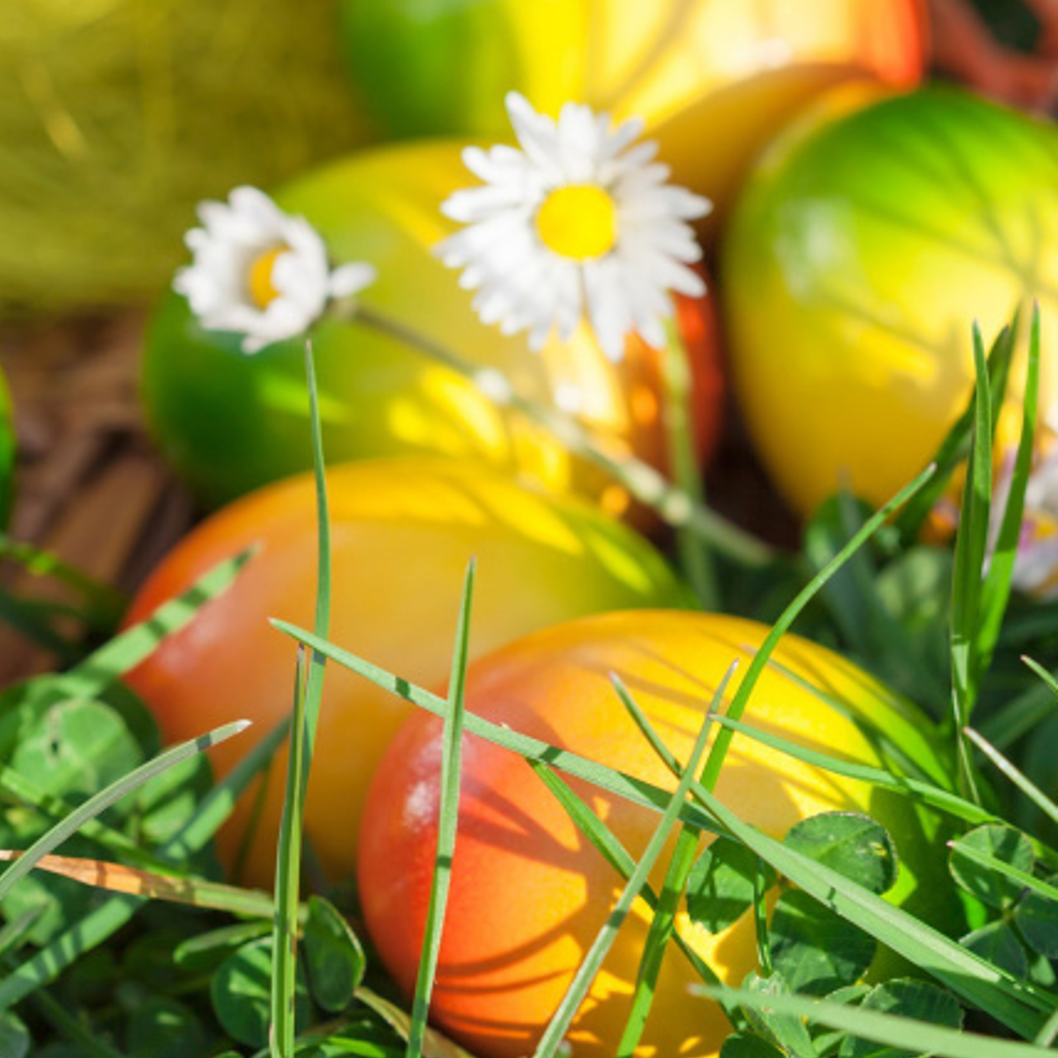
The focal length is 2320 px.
the green and yellow egg @ (406, 381) depth value - 26.1 cm
the flower stem @ (582, 443) depth value - 24.1 cm
the green grass blade @ (431, 933) depth value - 17.1 cm
the spot at (762, 206) depth value - 27.0 cm
the colored easter egg @ (562, 868) depth value - 18.9 cm
